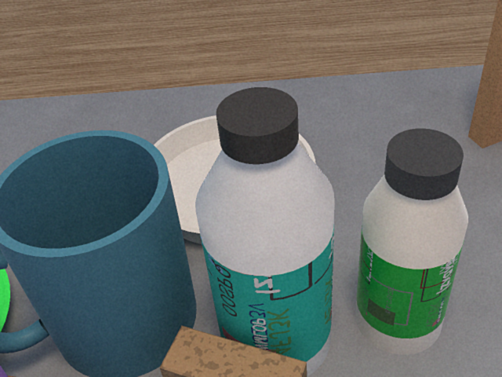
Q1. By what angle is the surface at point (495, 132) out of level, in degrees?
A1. about 90 degrees

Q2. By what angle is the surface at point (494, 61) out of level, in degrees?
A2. about 90 degrees

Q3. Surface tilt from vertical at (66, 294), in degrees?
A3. about 0 degrees

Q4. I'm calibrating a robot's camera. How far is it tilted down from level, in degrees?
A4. about 43 degrees

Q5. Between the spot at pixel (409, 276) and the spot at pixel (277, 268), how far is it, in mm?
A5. about 65 millimeters

